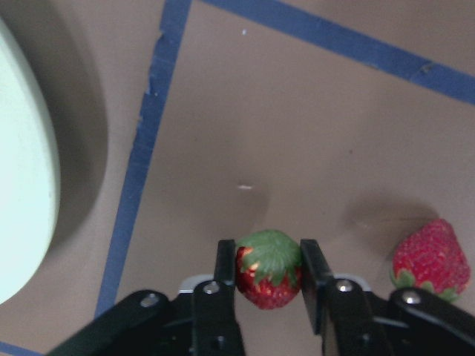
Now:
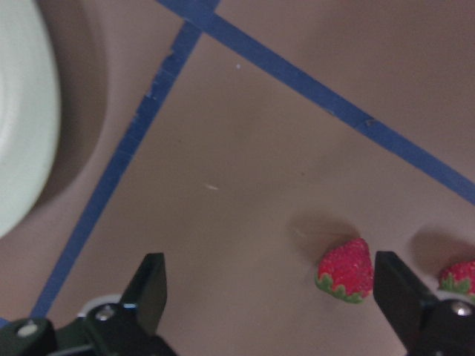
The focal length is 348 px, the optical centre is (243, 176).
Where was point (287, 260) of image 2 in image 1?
[351, 259]
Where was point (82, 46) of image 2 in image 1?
[65, 52]
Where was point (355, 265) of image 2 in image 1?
[441, 254]
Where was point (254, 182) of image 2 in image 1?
[293, 172]
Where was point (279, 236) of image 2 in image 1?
[335, 231]
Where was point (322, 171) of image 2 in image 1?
[375, 143]
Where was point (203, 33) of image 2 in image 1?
[193, 1]
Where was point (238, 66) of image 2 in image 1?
[244, 32]
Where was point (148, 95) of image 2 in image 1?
[148, 91]
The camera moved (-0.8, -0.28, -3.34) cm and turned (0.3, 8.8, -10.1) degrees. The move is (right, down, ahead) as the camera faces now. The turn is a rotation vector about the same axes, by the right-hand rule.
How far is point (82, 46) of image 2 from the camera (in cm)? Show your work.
In image 1: (65, 52)
Lens distortion: small
Without the rotation = (65, 52) rotated by (-0.3, -8.8, 10.1) degrees = (20, 6)
Shift in x = 20 - 82 = -62 px
Pixels from centre = 20 - 243 = -223 px
Depth = (focal length · move right - pixels from centre · move ahead) / shift = (348 · (-0.8) - (-223) · (-3.34)) / (-62) = (-278.4 - 744.82) / (-62) = -1023.22 / (-62) = 16.5 cm
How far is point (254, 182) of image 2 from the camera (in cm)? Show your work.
In image 1: (293, 172)
Lens distortion: small
Without the rotation = (293, 172) rotated by (-0.3, -8.8, 10.1) degrees = (239, 178)
Shift in x = 239 - 254 = -15 px
Pixels from centre = 239 - 243 = -4 px
Depth = (focal length · move right - pixels from centre · move ahead) / shift = (348 · (-0.8) - (-4) · (-3.34)) / (-15) = (-278.4 - 13.36) / (-15) = -291.76 / (-15) = 19.5 cm
